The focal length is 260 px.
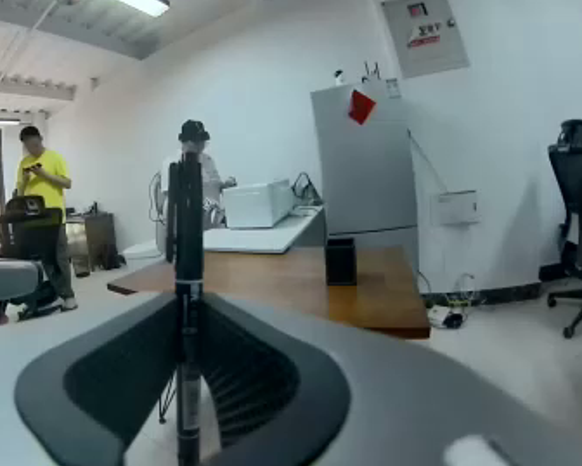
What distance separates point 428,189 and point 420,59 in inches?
33.55

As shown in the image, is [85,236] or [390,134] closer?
[390,134]

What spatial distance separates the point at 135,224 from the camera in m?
2.92

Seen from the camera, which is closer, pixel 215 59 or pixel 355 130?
pixel 355 130

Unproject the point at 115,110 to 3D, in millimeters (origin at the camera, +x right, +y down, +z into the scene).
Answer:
(-2230, -1553, 2601)

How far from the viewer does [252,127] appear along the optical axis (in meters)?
2.22

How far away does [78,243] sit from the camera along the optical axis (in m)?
2.76

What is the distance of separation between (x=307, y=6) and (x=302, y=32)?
0.830ft

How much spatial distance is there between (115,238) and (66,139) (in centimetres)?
205.6

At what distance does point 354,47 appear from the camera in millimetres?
1822

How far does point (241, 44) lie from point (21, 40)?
2408 millimetres

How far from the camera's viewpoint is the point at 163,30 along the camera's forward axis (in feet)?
6.75

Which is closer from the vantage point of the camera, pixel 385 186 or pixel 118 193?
pixel 385 186

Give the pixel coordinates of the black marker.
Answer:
(186, 222)

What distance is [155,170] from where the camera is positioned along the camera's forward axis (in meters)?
2.64

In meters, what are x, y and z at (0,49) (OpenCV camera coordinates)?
(-2.985, -1.840, 1.150)

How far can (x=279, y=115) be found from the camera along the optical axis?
2135 mm

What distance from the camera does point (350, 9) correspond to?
67.97 inches
